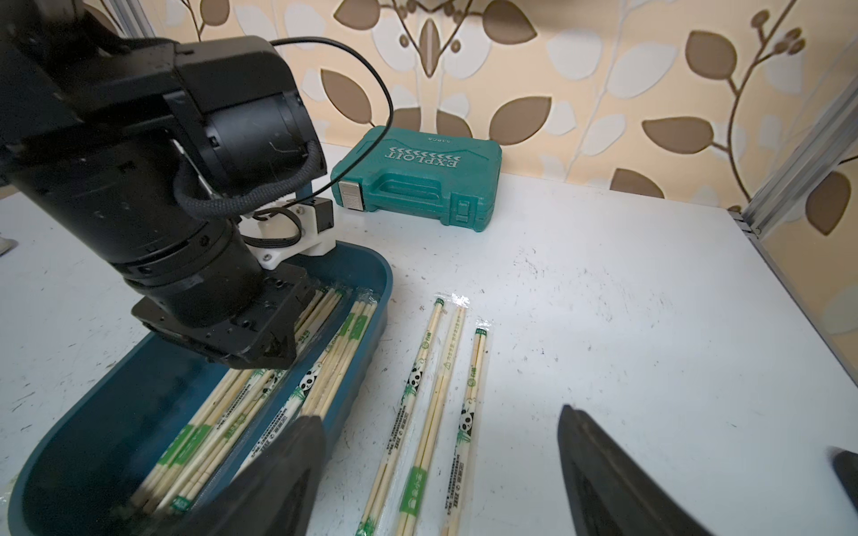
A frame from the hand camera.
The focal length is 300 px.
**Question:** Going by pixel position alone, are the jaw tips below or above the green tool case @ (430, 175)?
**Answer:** below

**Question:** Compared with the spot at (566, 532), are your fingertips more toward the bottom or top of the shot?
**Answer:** top

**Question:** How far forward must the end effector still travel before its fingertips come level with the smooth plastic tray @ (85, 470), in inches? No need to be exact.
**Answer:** 2

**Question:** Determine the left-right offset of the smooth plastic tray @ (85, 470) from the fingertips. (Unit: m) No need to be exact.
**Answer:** left: 0.24

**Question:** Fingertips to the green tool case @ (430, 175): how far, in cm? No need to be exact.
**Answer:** 40

